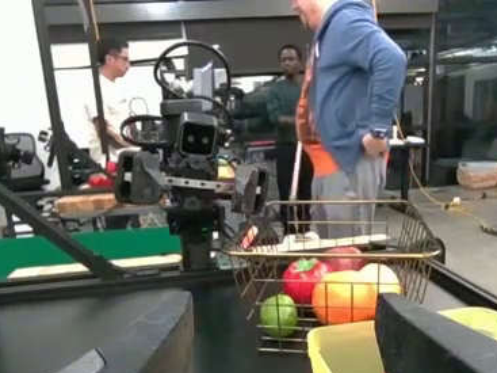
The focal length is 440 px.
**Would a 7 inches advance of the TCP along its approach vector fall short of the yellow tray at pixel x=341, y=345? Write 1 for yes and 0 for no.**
1

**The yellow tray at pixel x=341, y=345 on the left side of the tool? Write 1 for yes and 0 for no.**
0

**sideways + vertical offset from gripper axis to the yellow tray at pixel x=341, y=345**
right by 2.7 inches, then down by 7.0 inches

